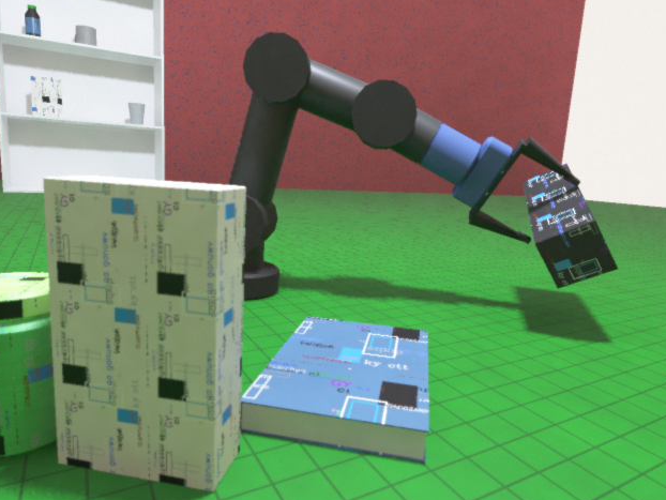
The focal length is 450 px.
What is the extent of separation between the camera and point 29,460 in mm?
268

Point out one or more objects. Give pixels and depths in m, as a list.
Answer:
- box [565, 230]: 0.495 m
- book [345, 390]: 0.327 m

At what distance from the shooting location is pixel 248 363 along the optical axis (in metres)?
0.413

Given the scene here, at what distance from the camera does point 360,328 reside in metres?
0.455

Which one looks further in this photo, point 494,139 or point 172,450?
point 494,139

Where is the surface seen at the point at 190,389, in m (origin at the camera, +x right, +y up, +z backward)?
(-0.076, -0.074, -0.242)

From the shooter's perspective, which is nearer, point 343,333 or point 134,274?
point 134,274

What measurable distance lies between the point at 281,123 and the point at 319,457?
41.5 centimetres

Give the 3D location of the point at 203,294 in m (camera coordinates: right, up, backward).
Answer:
(-0.065, -0.023, -0.231)

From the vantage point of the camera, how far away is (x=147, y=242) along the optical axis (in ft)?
0.760

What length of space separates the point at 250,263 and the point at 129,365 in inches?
14.43

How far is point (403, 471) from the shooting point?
0.907 ft

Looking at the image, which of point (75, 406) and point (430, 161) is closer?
point (75, 406)

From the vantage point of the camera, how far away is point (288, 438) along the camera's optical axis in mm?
302

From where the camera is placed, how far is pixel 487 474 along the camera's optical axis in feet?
0.911

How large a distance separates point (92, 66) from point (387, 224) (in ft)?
5.272

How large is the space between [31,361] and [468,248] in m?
1.000

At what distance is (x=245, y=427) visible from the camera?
1.013 feet
